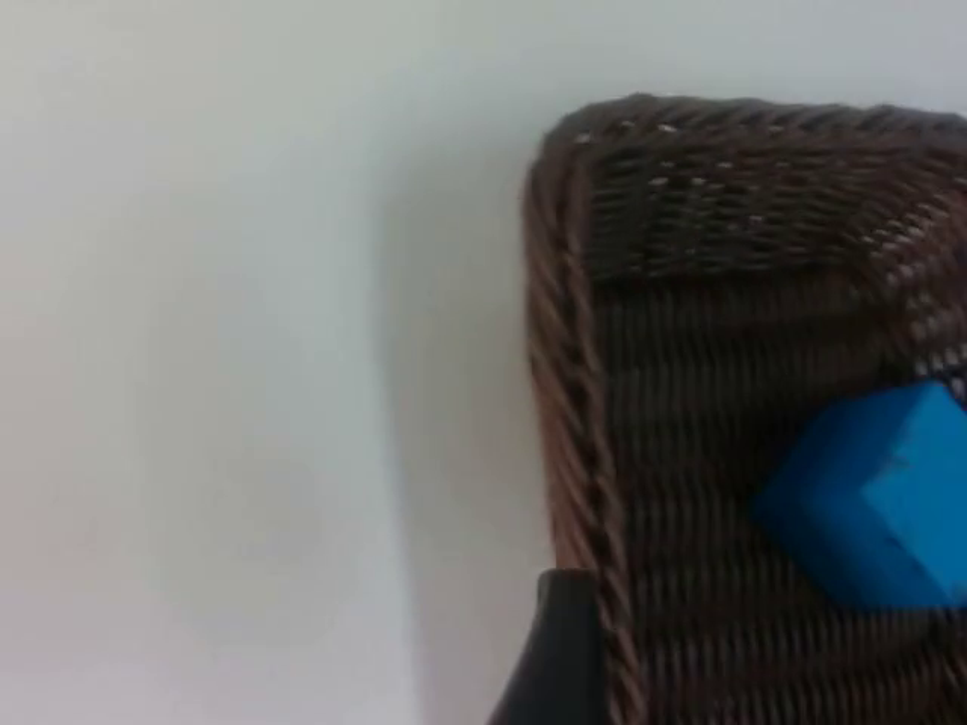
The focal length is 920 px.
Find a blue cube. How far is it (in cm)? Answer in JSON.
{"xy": [884, 500], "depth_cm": 26.8}
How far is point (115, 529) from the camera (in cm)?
26.5
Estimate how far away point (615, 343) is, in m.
0.314
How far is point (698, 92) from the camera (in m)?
0.359
